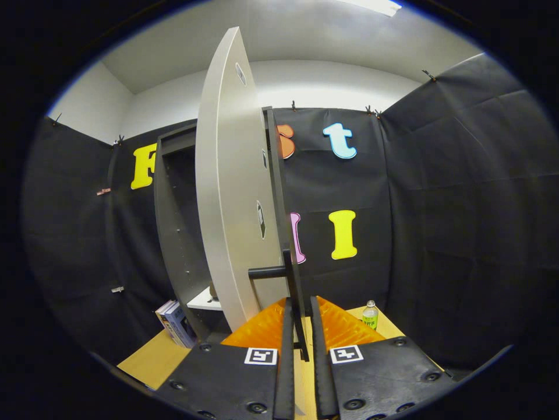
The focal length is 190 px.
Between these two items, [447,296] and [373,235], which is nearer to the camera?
[447,296]

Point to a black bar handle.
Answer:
(293, 290)

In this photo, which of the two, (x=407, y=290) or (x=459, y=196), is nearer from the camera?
(x=459, y=196)

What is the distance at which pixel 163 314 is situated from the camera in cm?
51.2

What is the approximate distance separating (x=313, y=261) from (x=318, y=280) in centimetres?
11.8

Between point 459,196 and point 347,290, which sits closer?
point 459,196

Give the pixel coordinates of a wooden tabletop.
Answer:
(155, 359)

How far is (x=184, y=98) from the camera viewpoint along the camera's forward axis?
3.074 ft

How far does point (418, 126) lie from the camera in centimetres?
66.8

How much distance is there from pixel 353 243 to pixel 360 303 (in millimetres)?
406

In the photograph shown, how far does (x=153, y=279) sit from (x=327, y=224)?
3.215ft

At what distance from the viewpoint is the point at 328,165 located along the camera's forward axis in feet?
3.058

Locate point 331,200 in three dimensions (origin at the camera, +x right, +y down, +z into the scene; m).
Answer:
(0.256, -0.053, 0.918)

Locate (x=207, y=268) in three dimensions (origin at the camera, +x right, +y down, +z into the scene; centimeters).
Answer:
(-27.9, 24.8, 65.6)

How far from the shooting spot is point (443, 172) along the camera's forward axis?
577mm

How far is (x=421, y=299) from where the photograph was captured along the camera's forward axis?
0.673 metres

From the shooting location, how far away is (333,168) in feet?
3.056

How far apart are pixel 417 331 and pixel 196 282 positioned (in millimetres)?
1137

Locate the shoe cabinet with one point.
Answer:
[176,221]

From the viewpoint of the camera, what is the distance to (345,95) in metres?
0.991

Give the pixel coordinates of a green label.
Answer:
[372, 324]
